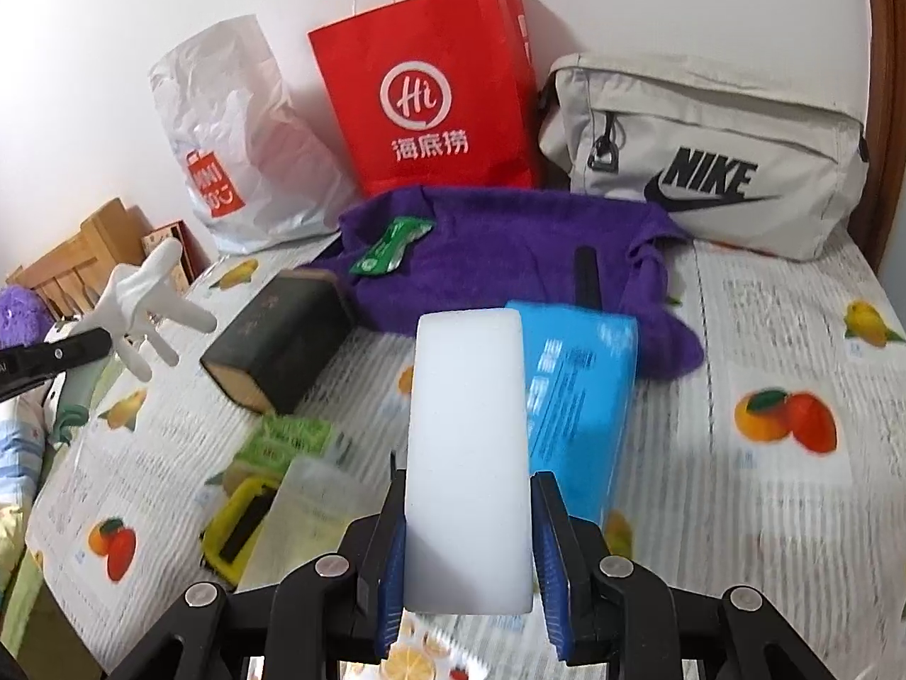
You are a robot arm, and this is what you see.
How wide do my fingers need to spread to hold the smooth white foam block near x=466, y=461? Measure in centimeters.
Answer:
That'd be about 3.0 cm.
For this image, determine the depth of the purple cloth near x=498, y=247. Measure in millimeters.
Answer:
I'd say 433 mm.
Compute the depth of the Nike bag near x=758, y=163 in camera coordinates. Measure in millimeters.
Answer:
The depth is 316 mm.
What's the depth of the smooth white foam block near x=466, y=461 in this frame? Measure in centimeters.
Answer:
10.7 cm or so.
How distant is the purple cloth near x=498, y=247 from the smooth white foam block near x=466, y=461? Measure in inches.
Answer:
Somewhere around 14.1 in.
